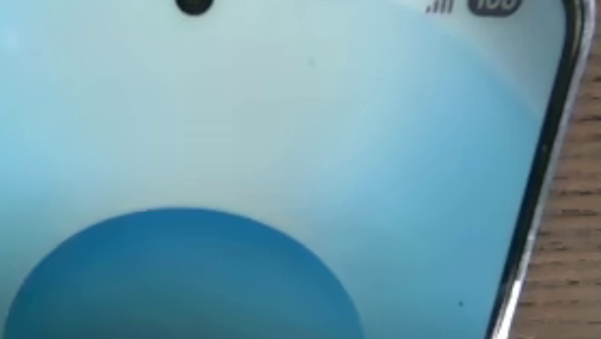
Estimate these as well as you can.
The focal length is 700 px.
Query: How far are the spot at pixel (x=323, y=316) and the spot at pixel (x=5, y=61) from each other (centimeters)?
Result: 4.1 centimeters
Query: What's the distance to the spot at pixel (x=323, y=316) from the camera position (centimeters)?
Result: 7.6 centimeters
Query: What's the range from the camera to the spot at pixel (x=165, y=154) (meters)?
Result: 0.066 meters
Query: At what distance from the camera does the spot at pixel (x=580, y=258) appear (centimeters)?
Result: 9.2 centimeters
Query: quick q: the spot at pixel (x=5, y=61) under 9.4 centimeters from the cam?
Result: yes
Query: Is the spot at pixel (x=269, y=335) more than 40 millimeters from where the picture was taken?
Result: yes
